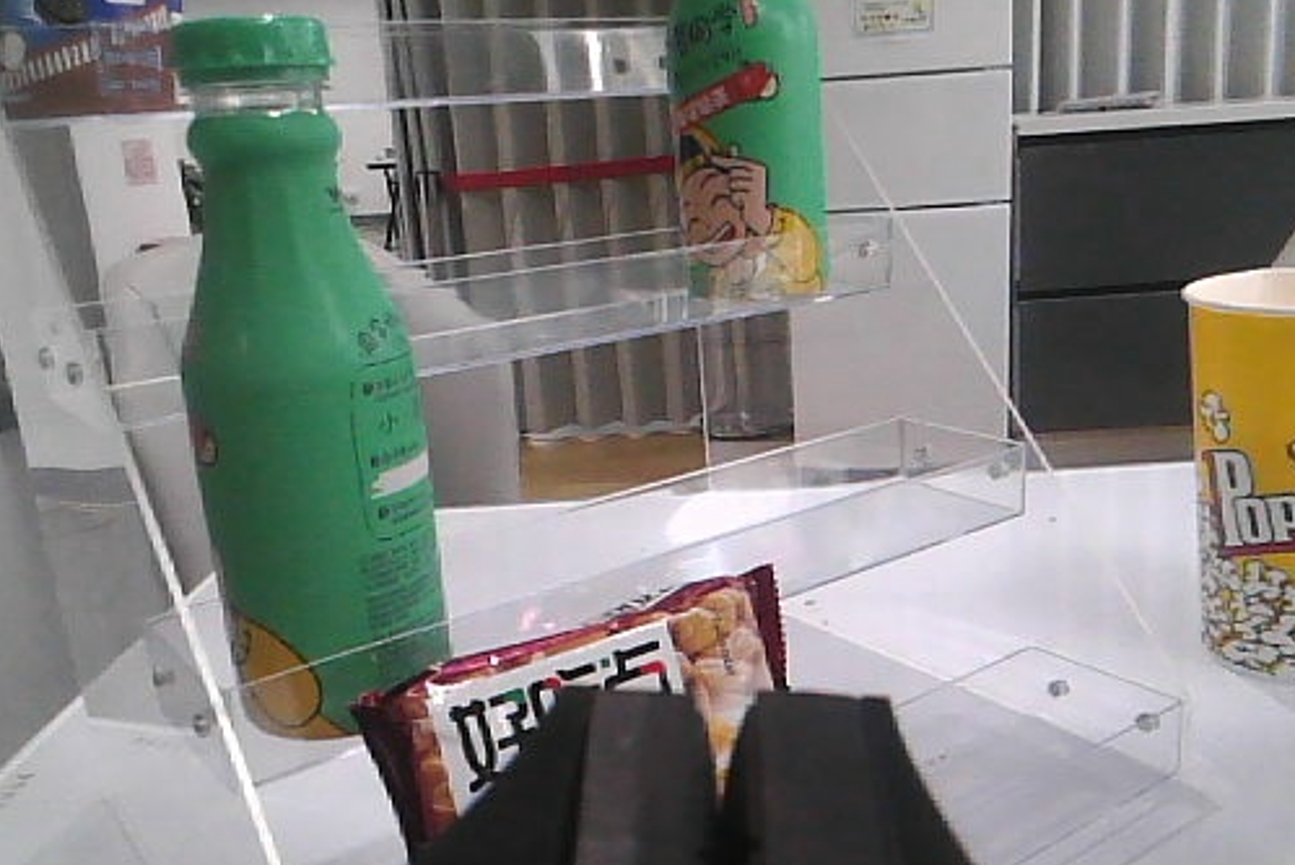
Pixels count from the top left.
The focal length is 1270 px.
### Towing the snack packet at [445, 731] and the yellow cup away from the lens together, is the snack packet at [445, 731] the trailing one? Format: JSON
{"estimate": "yes"}

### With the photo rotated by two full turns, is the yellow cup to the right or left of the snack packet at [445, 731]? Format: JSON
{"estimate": "right"}

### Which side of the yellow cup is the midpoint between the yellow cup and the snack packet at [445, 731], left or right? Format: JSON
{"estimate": "left"}

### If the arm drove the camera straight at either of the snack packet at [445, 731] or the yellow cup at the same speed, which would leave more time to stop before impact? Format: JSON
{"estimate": "the yellow cup"}

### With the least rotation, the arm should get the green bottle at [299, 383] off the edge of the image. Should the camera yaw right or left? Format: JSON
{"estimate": "right"}

